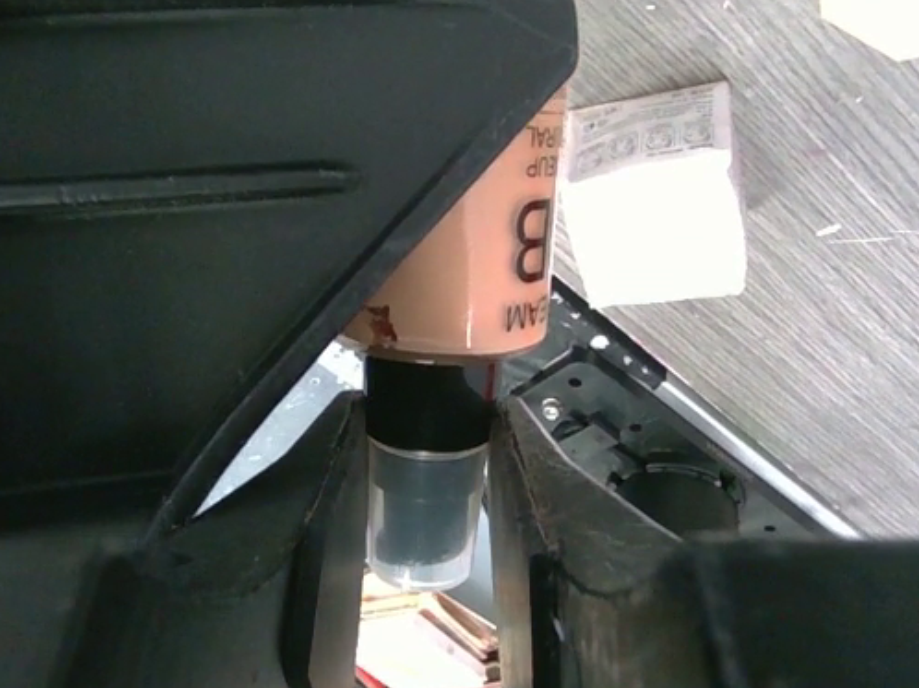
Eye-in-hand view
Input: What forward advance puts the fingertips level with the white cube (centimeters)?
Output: About 11.0 cm.
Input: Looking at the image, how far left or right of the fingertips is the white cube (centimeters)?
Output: 6.9 cm to the right.
